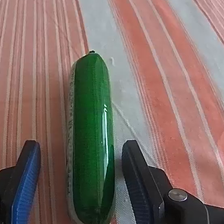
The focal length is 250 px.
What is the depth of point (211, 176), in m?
0.115
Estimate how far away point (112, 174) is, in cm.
10.5
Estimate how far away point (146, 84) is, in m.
0.153
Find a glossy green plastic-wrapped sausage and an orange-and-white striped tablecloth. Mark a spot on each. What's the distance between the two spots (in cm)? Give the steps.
Glossy green plastic-wrapped sausage: at (90, 136), depth ≈ 11.2 cm
Orange-and-white striped tablecloth: at (223, 43), depth ≈ 17.5 cm
Difference across the image ≈ 12.4 cm
Depth difference = 17.5 − 11.2 = 6.3 cm
Straight-line distance = √(difference across the image² + depth difference²) = √(12.4² + 6.3²) = 13.9 cm
